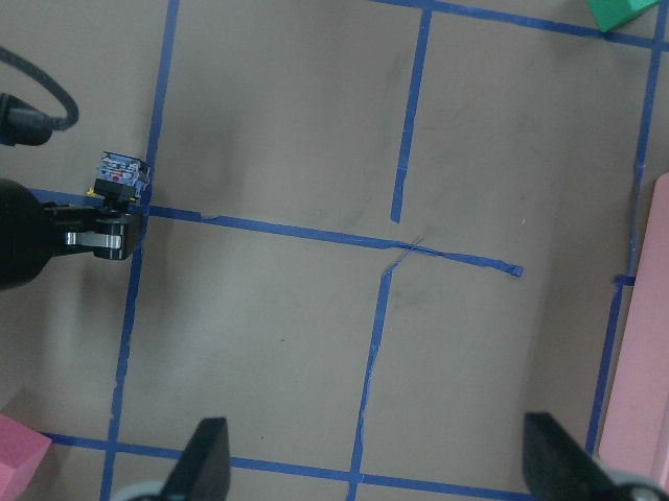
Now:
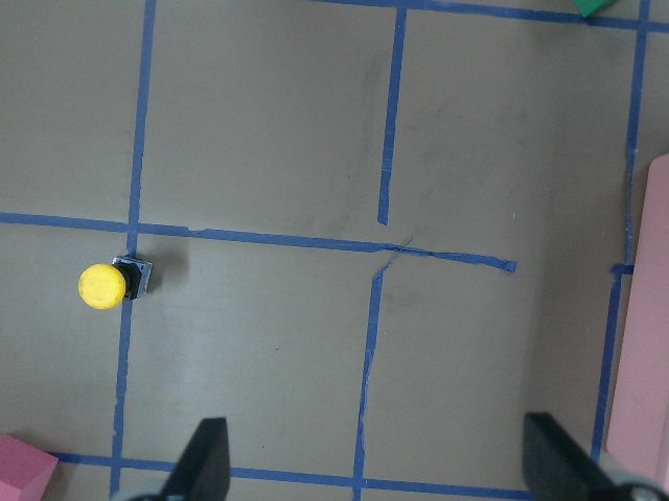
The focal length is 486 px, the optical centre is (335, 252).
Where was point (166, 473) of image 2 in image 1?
[163, 463]
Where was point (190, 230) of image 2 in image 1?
[202, 216]
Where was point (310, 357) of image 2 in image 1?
[315, 350]
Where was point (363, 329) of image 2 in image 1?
[369, 325]
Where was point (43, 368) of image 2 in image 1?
[42, 347]
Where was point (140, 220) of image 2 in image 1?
[152, 203]
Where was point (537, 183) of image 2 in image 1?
[548, 191]
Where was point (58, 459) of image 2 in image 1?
[51, 441]
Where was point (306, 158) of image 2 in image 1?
[324, 151]
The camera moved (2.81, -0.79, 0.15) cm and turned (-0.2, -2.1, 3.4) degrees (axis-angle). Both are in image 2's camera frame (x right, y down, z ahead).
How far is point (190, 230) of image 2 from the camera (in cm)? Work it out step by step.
In image 1: (202, 216)
Lens distortion: small
Corrected for the turn = (202, 216) rotated by (0.2, 2.1, -3.4) degrees = (219, 222)
Parallax in x = 219 - 190 = 29 px
Pixels from centre = 219 - 335 = -116 px
Depth = (focal length * move right - pixels from centre * move ahead) / parallax = (486 * 2.81 - (-116) * 0.15) / 29 = (1365.66 - (-17.4)) / 29 = 1383.06 / 29 = 47.7 cm
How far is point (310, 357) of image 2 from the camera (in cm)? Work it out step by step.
In image 1: (315, 350)
Lens distortion: small
Corrected for the turn = (315, 350) rotated by (0.2, 2.1, -3.4) degrees = (339, 349)
Parallax in x = 339 - 310 = 29 px
Pixels from centre = 339 - 335 = 4 px
Depth = (focal length * move right - pixels from centre * move ahead) / parallax = (486 * 2.81 - 4 * 0.15) / 29 = (1365.66 - 0.6) / 29 = 1365.06 / 29 = 47.1 cm
